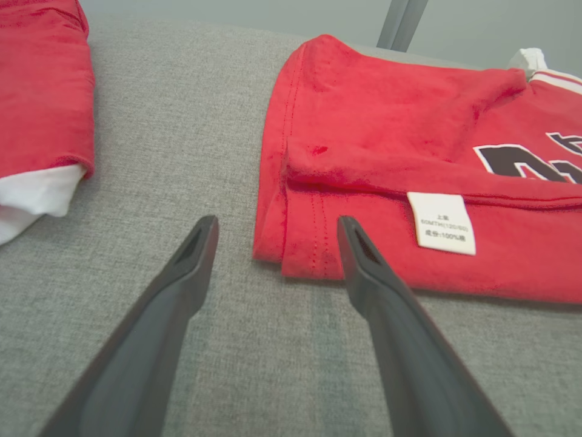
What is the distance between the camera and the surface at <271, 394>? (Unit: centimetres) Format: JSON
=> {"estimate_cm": 10.5}
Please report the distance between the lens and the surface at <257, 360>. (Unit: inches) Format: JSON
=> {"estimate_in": 4.3}
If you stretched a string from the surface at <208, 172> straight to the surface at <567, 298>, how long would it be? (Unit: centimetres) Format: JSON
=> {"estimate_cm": 17.5}
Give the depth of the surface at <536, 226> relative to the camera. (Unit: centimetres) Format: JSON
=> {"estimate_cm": 15.1}
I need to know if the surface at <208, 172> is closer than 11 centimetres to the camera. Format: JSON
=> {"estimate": false}
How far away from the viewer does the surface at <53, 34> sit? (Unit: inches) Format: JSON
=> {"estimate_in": 7.1}
